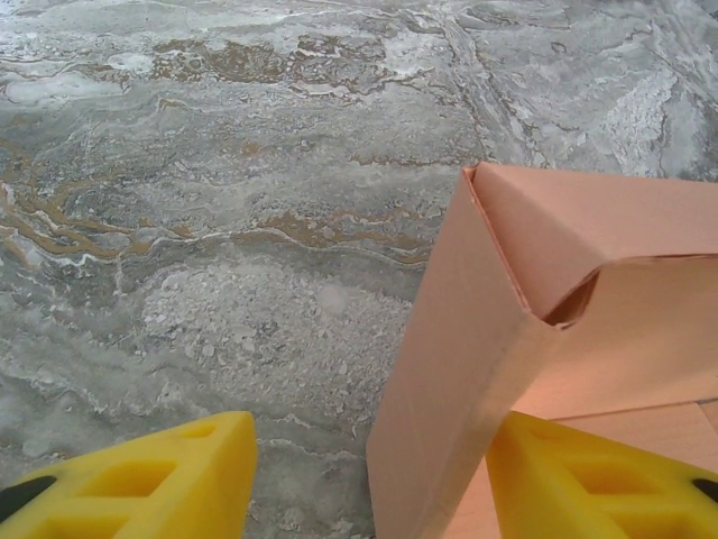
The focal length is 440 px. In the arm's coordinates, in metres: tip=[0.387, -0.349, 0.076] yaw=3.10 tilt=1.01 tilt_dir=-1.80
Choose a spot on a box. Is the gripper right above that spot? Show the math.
Box: pixel (466, 371)
Spot straight below the gripper: (321, 466)
Offset right in the image ~ 0.012 m
Offset up in the image ~ 0.008 m
Image right, in the arm's axes = (cos(yaw), sin(yaw)) = (cos(3.10), sin(3.10)) = (-0.999, 0.042)
Image up, in the arm's axes = (-sin(yaw), cos(yaw)) = (-0.042, -0.999)
Move = offset right * image right + offset up * image up = 0.012 * (-0.999, 0.042) + 0.008 * (-0.042, -0.999) = (-0.012, -0.007) m
Goal = tip + move = (0.387, -0.349) + (-0.012, -0.007) = (0.375, -0.356) m
Distance to move = sqrt((-0.012)**2 + (-0.007)**2) = 0.014 m
Lined up (within 0.02 m)? 0.014 < 0.02, so yes
